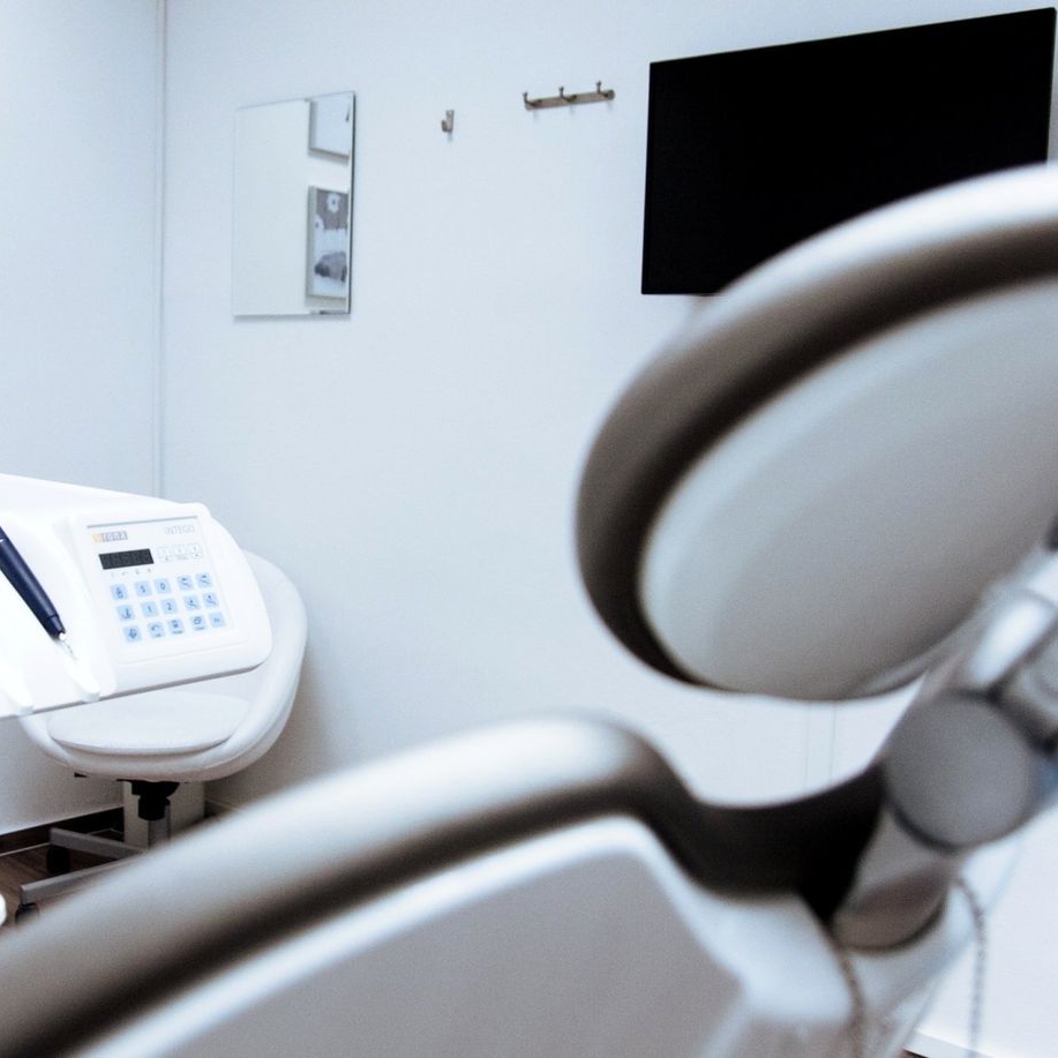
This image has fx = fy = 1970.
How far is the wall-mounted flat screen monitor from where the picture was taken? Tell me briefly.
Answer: From the lens, the wall-mounted flat screen monitor is about 274 centimeters away.
